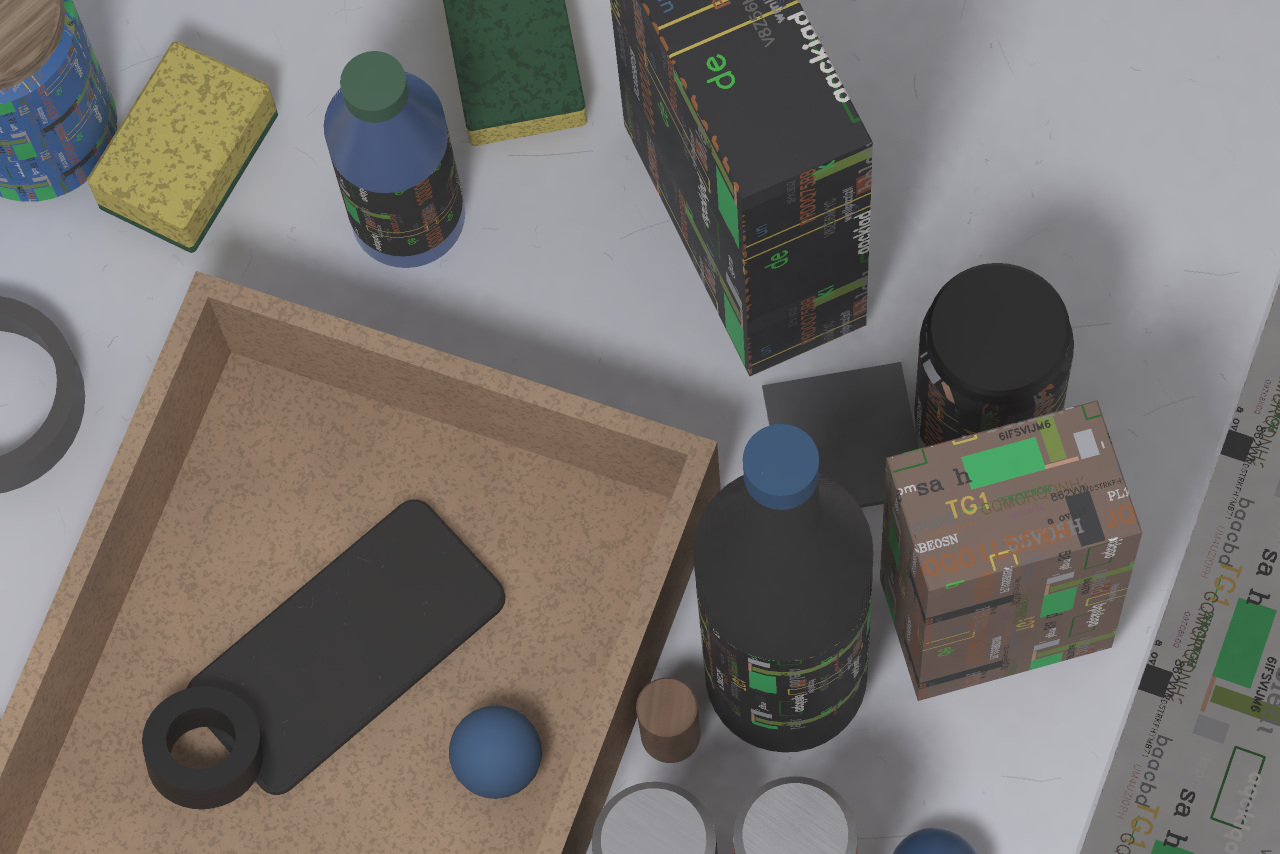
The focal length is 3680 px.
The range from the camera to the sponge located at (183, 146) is 1.80 m.
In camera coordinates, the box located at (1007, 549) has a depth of 1.56 m.
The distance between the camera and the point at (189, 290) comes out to 1.73 m.
